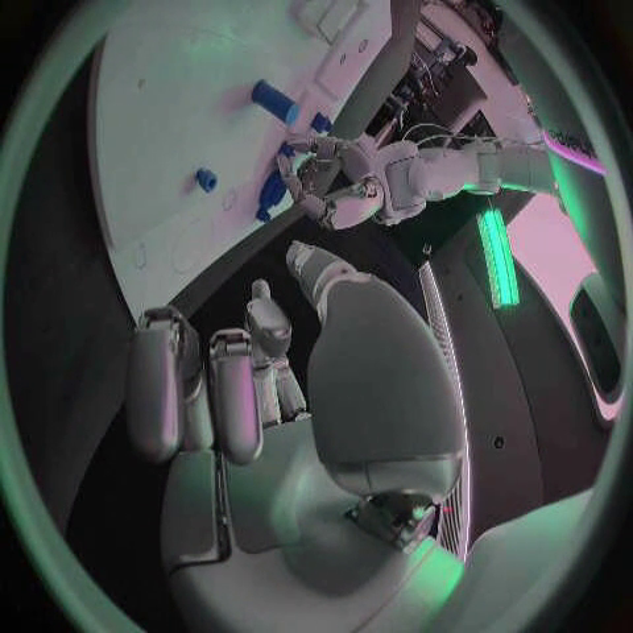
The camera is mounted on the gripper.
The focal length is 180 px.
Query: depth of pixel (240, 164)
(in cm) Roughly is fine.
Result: 16
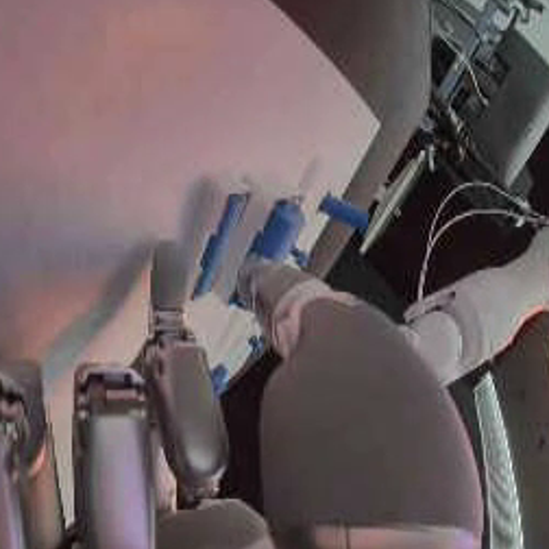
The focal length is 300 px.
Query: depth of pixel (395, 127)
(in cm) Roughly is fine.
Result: 43
